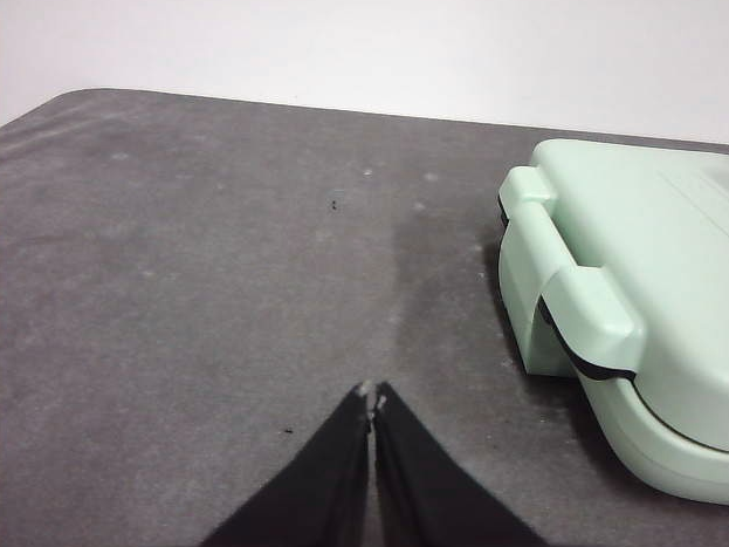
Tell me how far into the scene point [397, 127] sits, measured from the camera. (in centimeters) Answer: 64.2 cm
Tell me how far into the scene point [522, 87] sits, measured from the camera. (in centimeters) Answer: 66.9 cm
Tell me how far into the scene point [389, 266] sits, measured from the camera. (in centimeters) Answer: 38.1 cm
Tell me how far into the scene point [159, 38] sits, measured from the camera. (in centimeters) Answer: 63.8 cm
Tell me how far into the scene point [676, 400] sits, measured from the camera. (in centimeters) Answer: 19.2 cm
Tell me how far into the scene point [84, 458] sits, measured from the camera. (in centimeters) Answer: 23.5 cm
